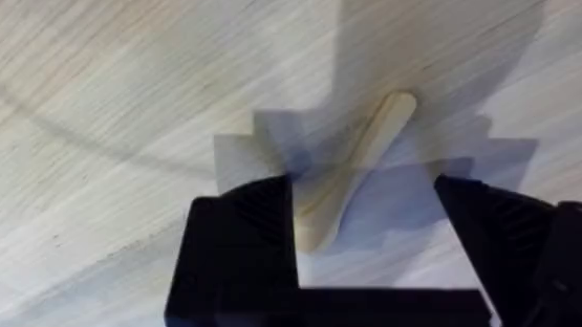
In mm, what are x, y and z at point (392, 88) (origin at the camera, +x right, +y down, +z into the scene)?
(47, -35, 180)

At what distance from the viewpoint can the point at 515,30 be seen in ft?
0.548

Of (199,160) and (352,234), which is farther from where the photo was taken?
(352,234)

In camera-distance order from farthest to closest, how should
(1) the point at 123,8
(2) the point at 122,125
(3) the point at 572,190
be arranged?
(3) the point at 572,190 → (2) the point at 122,125 → (1) the point at 123,8

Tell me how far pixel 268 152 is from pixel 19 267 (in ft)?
0.597

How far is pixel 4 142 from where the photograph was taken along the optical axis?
0.189 meters

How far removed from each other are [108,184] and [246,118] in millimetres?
87

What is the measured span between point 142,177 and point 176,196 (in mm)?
21

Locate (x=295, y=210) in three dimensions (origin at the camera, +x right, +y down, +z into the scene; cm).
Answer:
(0.2, 2.6, 21.8)

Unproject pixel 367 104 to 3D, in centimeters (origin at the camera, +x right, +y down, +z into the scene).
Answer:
(3.7, -2.8, 18.4)

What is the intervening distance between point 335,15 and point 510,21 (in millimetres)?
75

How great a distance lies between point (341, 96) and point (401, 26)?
0.040 m

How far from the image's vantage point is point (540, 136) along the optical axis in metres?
0.196

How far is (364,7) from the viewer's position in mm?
160

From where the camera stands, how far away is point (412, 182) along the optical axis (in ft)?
0.689

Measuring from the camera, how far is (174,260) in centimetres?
23.8

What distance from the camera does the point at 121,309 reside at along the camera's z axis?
262mm

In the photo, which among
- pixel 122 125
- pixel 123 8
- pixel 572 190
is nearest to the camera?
pixel 123 8

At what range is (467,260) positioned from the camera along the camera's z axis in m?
0.243

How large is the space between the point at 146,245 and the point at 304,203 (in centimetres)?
10.1

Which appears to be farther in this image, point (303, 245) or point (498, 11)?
point (303, 245)

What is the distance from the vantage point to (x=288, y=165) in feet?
0.661

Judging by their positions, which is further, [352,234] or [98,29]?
[352,234]
